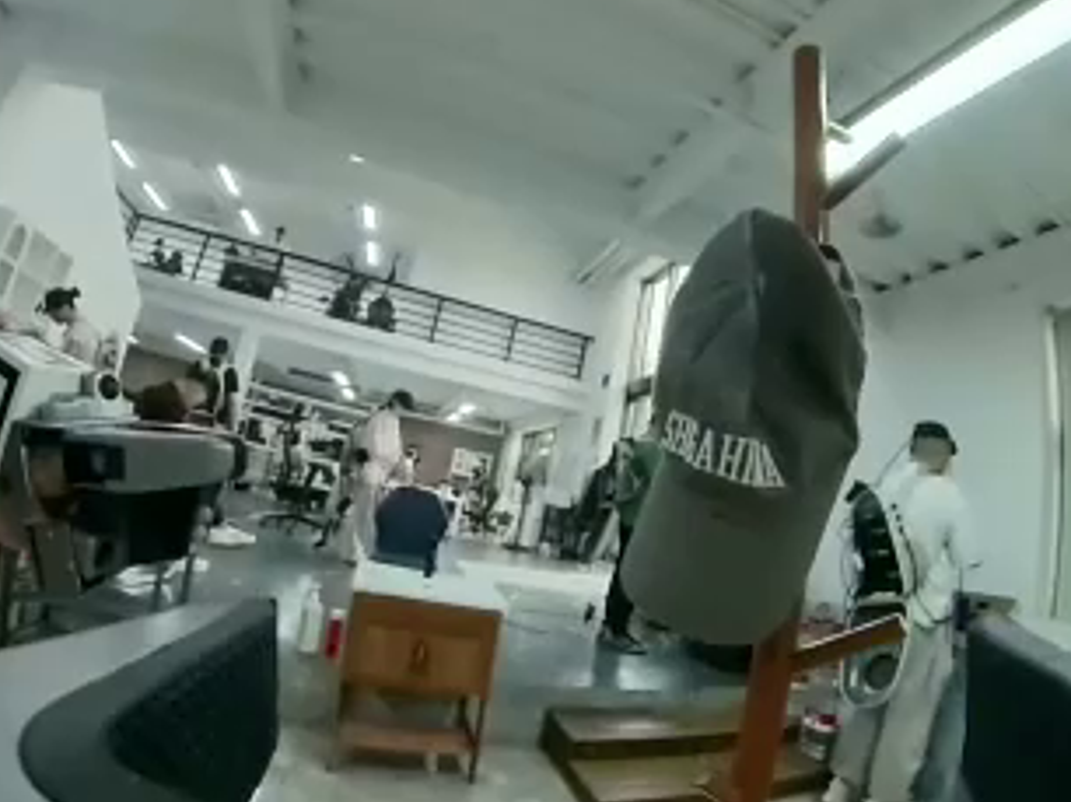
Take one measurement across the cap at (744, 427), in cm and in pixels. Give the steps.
Real size ≈ 13.5 cm
Edges: (657, 413), (857, 447)
Size in the image = √((857 - 657)² + (447 - 413)²) = 203 px
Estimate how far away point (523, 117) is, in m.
2.415
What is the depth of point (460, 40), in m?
1.970
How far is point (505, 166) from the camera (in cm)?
262.5
